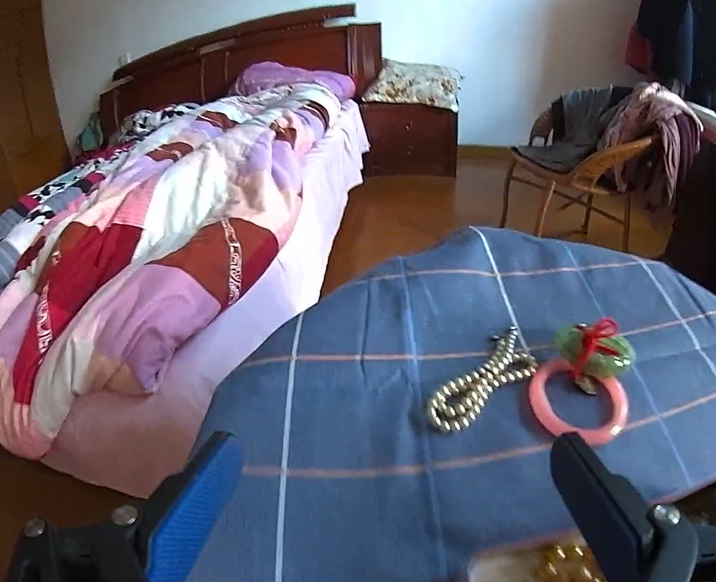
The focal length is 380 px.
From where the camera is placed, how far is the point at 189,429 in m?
0.46

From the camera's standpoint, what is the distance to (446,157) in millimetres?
1948

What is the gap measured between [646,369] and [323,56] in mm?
2137

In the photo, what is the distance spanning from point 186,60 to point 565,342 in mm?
2569

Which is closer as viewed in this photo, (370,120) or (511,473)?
(511,473)

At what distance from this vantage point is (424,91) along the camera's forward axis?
5.722ft

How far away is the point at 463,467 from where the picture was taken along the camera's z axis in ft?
0.67

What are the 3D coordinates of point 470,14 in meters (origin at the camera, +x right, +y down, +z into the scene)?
(0.600, -1.656, 1.701)

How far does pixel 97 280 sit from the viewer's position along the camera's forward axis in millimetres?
598

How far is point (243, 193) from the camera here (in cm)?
70.7

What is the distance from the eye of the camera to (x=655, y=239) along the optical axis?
141.6 cm

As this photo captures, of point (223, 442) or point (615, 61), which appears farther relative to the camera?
point (615, 61)

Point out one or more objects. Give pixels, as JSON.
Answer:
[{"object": "pearl necklace", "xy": [475, 391]}, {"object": "pink bangle", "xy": [580, 407]}, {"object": "red string", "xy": [595, 347]}, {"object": "patchwork quilt", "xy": [147, 253]}]

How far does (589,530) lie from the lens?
65 mm

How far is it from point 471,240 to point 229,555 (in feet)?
1.14

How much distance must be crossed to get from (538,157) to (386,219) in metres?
0.75

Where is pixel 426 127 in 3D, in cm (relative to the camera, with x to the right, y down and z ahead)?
(34.5, -88.3, 185.7)

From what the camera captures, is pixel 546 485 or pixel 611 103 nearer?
pixel 546 485
